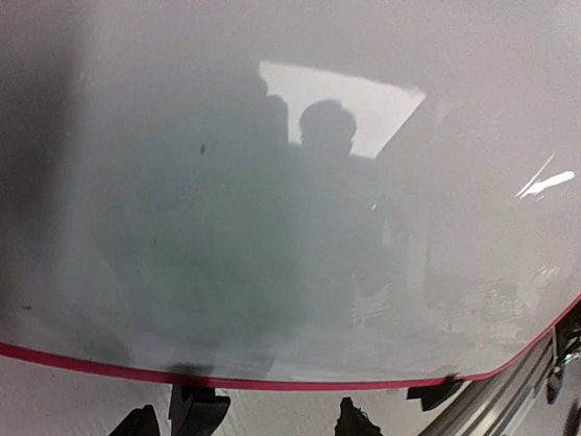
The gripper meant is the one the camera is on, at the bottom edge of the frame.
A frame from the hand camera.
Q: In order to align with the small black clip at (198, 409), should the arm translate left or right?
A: left
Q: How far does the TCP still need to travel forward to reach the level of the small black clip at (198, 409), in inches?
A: 0.5
